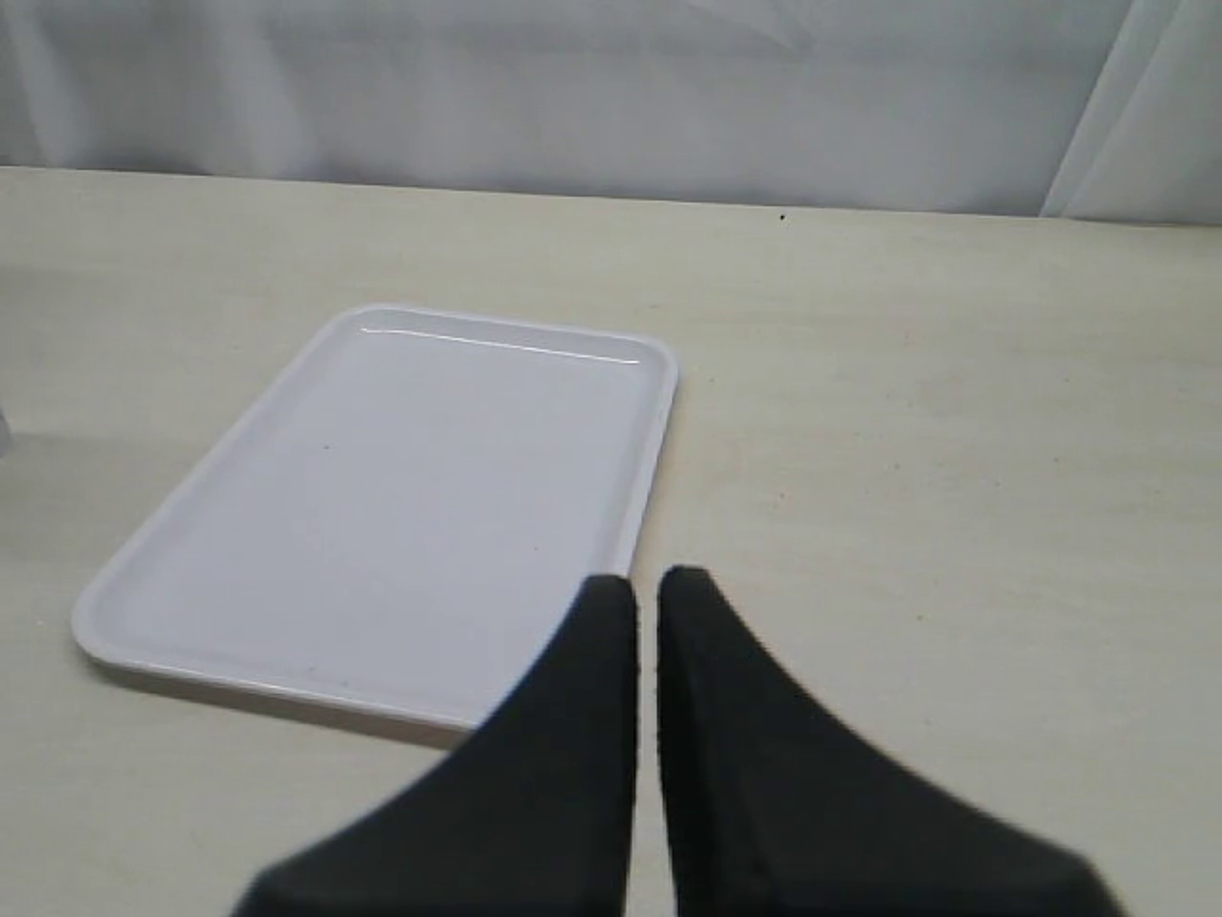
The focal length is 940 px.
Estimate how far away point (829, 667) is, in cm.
34.3
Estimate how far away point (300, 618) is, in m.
0.36
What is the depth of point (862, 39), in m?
0.61
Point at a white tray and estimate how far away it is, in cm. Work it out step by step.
Pixel: (384, 543)
Opposite edges: (194, 469), (632, 548)
Size in the image = √((632 - 194)² + (548 - 469)²) = 445 px
Actual size ≈ 19.6 cm
Distance = focal length × actual size / size in the image = 940 × 19.6 / 445 = 41.4 cm
